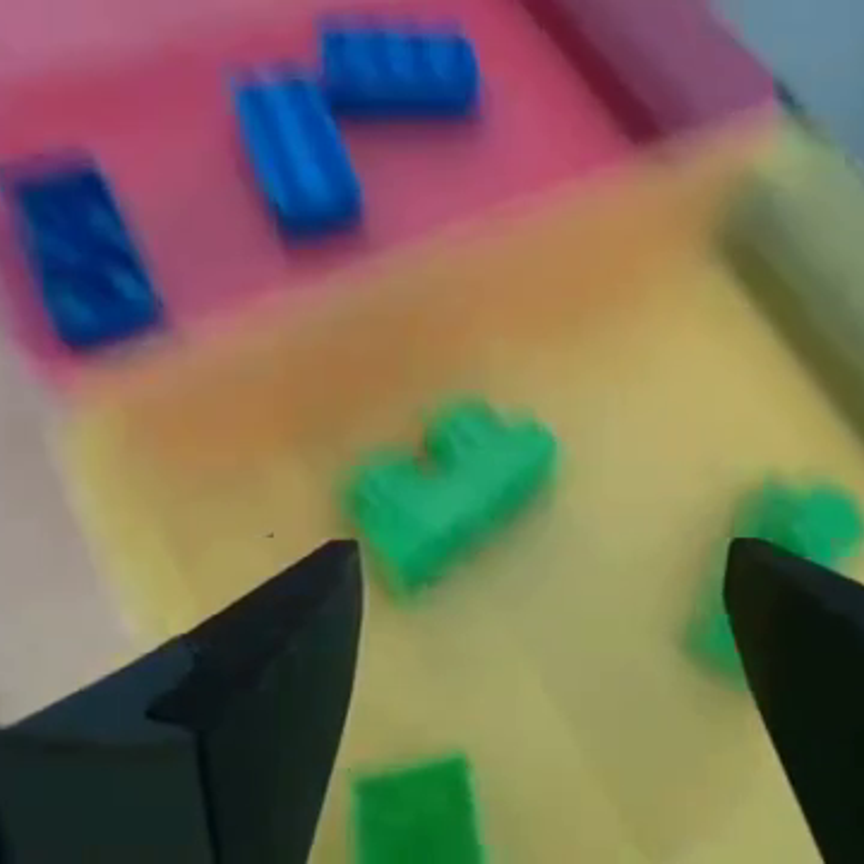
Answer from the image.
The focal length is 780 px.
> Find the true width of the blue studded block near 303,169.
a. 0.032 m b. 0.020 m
a
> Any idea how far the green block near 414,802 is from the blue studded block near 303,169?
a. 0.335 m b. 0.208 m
b
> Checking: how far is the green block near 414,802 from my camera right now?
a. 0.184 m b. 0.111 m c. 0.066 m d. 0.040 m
a
